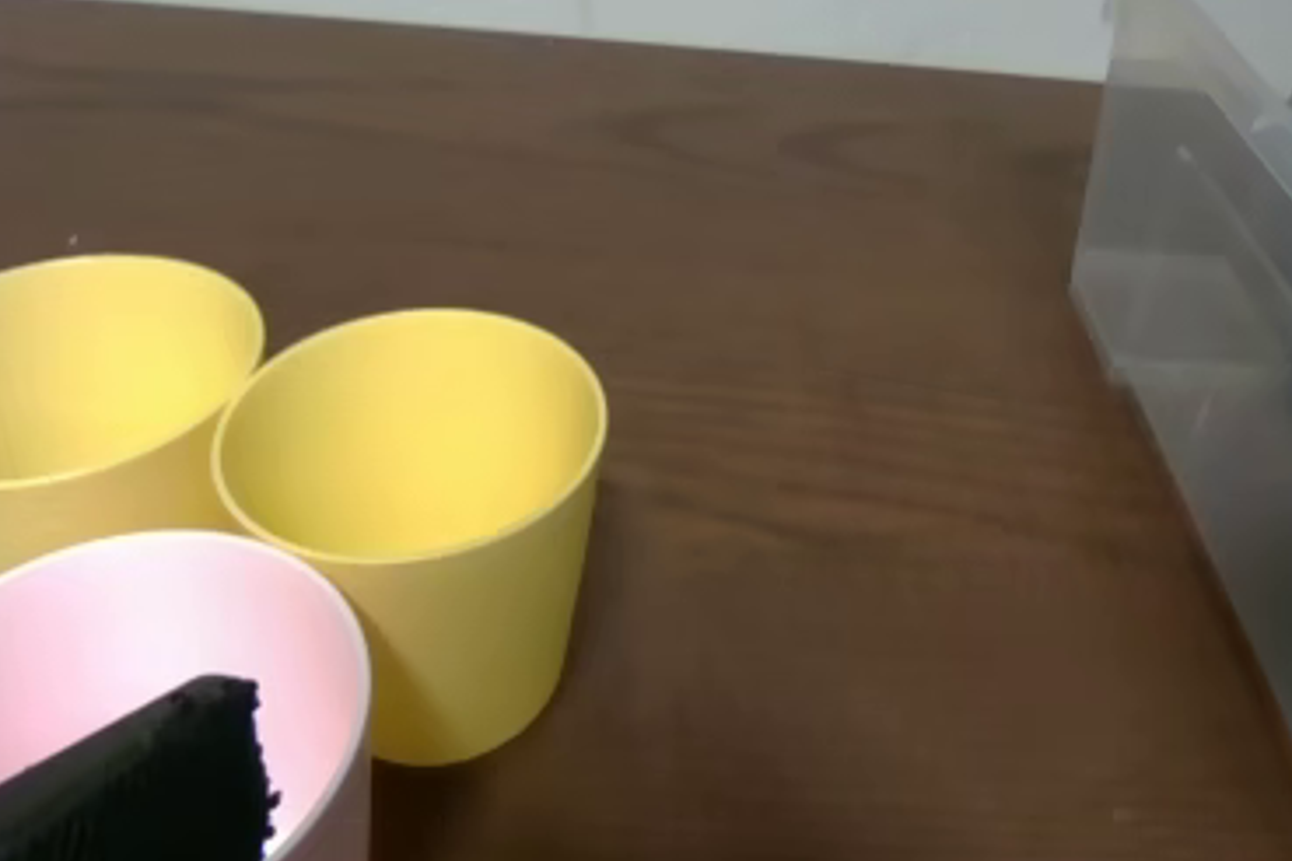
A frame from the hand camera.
Measured horizontally, which side edge of the photo is a longer distance from the yellow cup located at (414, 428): right or left?
Options: right | left

right

The yellow cup would vanish from the frame earliest under a pan in which direction, right or left?
Options: right | left

right

